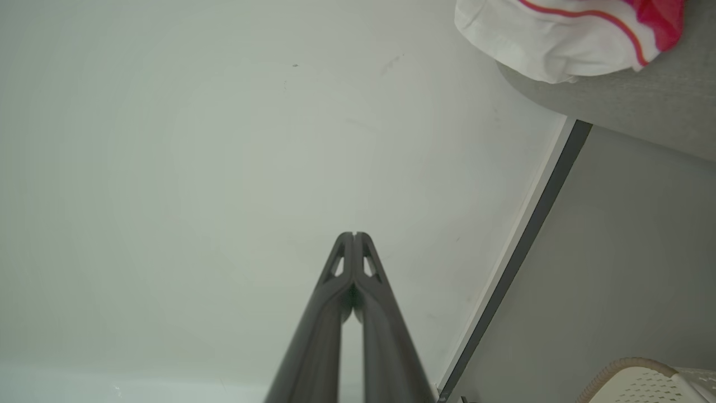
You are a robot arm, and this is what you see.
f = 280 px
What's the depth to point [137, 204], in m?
The depth is 0.584 metres.
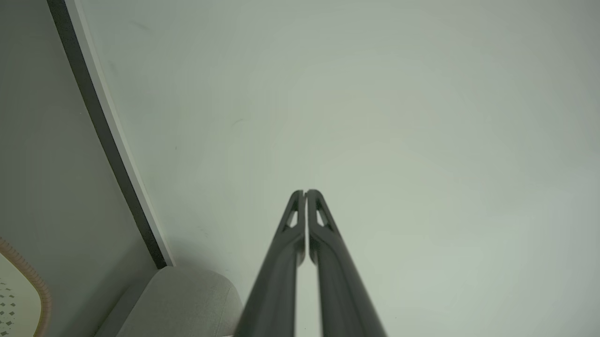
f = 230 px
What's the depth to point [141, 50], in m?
The depth is 0.478 metres.
